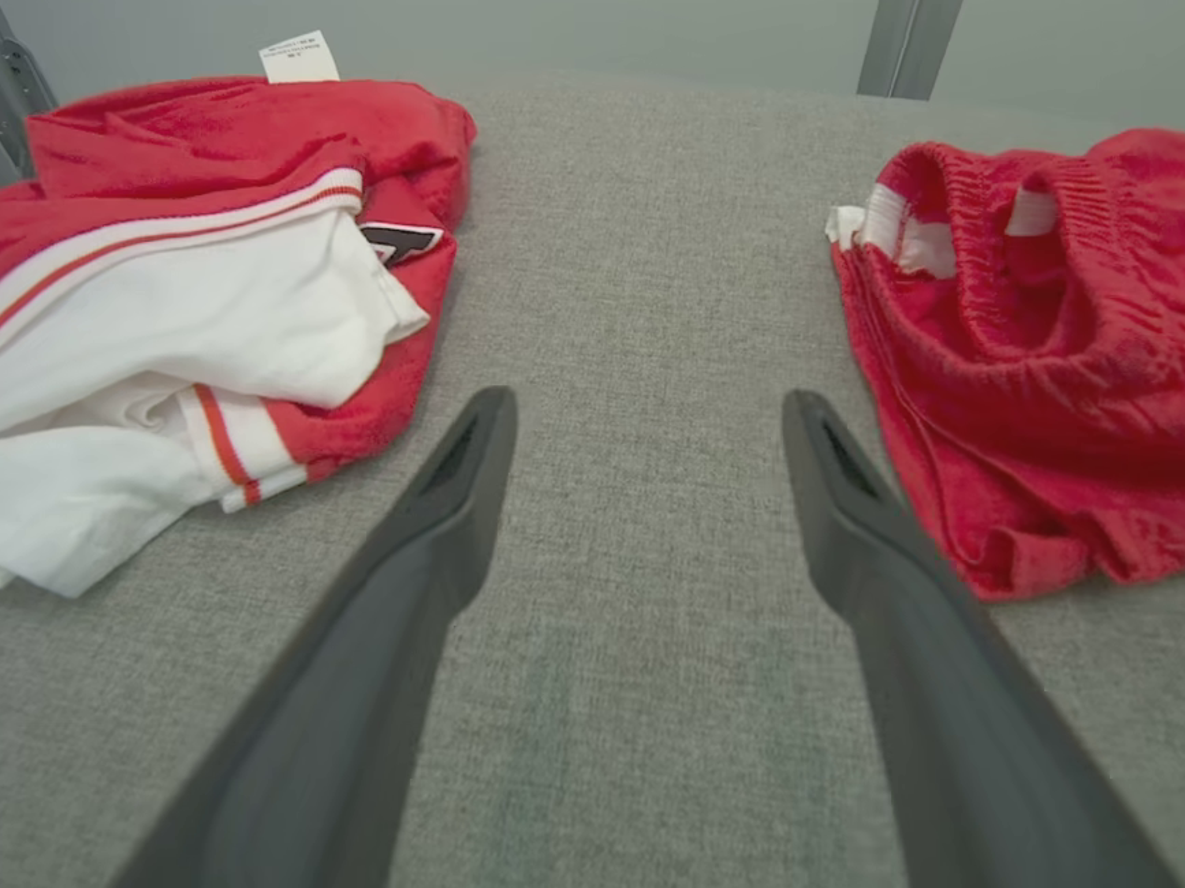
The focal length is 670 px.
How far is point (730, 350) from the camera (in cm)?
20.3
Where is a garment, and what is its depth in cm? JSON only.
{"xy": [1178, 373], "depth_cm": 13.2}
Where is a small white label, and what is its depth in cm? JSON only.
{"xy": [297, 59], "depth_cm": 25.7}
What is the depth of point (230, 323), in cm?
16.8
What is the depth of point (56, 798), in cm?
12.5
